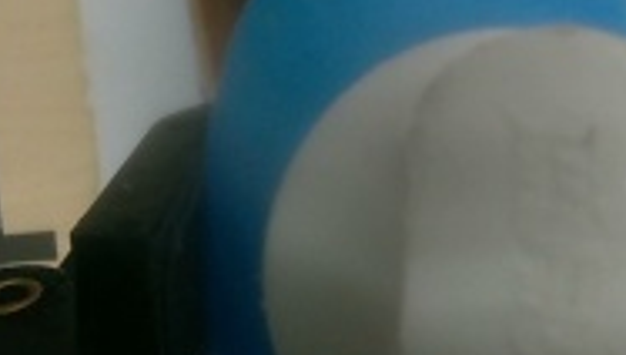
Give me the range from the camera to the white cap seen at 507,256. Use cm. 5.8 centimeters
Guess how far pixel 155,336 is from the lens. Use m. 0.073 meters
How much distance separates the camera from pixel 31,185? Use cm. 50.8 centimeters
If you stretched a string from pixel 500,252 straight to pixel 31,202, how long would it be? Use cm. 49.6 centimeters
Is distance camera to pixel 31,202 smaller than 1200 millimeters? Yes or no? Yes
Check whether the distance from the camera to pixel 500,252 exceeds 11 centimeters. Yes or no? No
